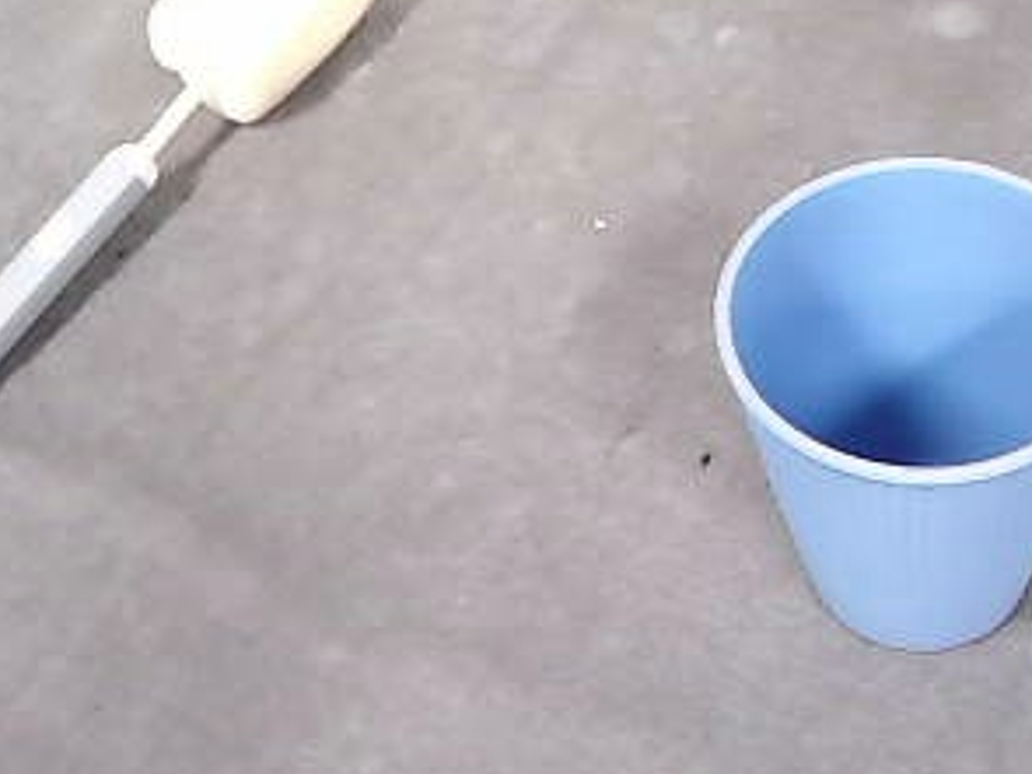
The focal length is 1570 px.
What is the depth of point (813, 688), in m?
0.395
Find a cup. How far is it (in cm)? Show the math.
Location: (918, 316)
Opposite edges: (809, 576), (990, 170)
Apparent size = sqrt((990 - 809)^2 + (576 - 170)^2) = 445 px
Physical size ≈ 10.5 cm
Distance from the camera = focal length * physical size / apparent size = 1570 * 10.5 / 445 = 37.0 cm
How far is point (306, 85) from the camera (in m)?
0.561
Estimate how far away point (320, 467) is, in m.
0.463
